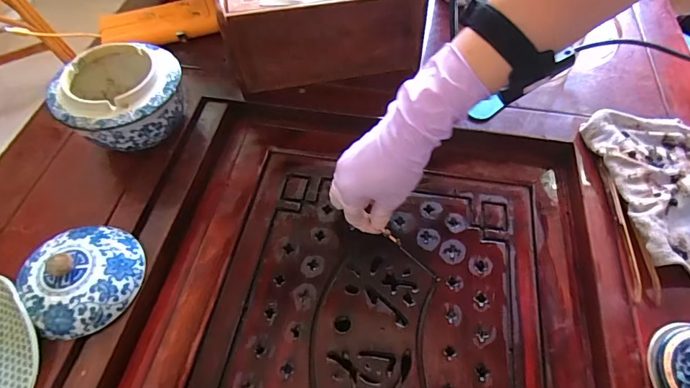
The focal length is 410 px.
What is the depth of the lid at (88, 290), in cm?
34.7
